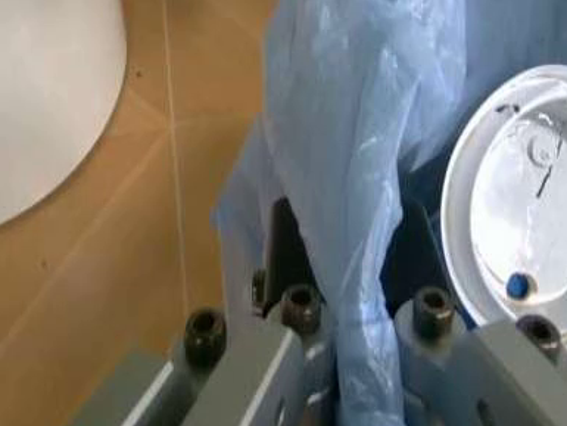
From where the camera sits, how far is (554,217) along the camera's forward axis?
0.641 ft

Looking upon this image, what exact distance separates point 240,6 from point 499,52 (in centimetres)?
47.1

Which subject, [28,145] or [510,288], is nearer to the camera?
[510,288]

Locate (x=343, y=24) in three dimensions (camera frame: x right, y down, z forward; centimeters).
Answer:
(1.3, -3.1, 10.4)

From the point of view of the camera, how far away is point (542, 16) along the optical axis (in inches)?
7.11

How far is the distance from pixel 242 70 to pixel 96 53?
0.174 m

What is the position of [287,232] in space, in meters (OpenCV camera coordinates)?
(0.001, 0.003, 0.116)

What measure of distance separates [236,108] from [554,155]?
0.402m

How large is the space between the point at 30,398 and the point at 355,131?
0.428 meters

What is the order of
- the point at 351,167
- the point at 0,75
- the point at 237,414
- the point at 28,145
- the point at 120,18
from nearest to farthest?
the point at 237,414 → the point at 351,167 → the point at 0,75 → the point at 28,145 → the point at 120,18

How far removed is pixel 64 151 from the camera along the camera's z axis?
465 millimetres

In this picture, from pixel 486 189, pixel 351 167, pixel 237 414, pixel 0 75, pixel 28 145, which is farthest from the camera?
pixel 28 145

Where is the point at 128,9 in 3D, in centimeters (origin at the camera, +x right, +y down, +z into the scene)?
(-19.1, -18.9, 58.8)

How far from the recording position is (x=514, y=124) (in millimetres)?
189

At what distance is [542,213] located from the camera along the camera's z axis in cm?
19.5

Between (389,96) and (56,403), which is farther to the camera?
(56,403)

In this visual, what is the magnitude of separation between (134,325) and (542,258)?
0.364m

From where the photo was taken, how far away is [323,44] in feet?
0.345

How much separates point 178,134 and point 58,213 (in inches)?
5.34

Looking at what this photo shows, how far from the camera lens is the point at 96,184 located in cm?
50.0

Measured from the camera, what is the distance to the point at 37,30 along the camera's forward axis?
0.373 m

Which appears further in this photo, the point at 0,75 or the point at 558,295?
the point at 0,75

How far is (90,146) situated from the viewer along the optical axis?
1.639 feet
